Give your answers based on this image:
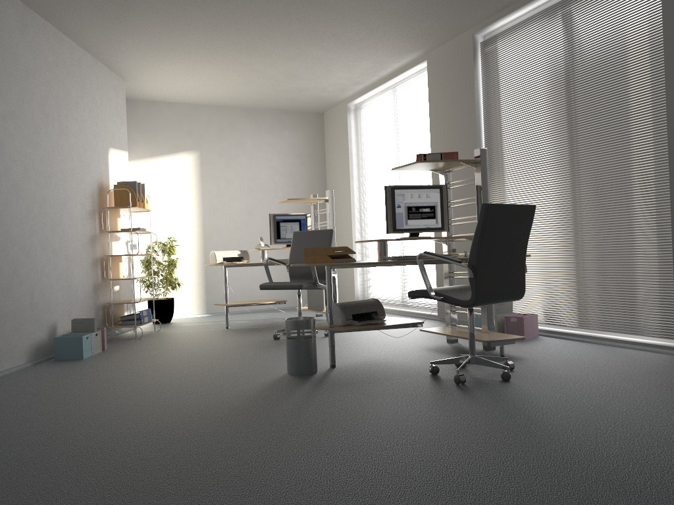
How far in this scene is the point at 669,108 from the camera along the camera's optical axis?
4007mm

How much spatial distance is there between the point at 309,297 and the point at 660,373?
425 cm

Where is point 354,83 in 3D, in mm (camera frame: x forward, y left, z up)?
(7544, -225, 2191)

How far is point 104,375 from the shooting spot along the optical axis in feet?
13.6

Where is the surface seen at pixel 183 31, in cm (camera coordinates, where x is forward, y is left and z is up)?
(559, 147, 212)

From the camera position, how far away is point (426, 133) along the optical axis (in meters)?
6.78

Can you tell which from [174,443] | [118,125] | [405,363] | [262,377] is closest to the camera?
[174,443]

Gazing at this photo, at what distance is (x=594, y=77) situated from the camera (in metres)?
4.63

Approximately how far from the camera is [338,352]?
472 centimetres

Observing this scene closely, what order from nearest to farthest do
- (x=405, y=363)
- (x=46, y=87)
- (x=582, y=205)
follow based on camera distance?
1. (x=405, y=363)
2. (x=582, y=205)
3. (x=46, y=87)

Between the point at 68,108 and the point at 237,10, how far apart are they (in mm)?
1891

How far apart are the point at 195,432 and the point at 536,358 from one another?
2.49 metres

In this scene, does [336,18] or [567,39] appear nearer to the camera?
[567,39]

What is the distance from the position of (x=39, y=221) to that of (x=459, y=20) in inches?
167

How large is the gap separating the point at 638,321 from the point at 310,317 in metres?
2.45

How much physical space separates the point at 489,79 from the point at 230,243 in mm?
4328

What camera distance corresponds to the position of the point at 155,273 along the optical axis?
7.37 m

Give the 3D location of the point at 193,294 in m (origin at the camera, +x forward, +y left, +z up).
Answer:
(8.15, 2.01, -0.58)

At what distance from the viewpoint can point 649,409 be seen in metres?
2.75

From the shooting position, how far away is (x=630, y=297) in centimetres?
441

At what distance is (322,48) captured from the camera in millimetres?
6218

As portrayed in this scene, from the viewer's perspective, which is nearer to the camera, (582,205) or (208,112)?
(582,205)
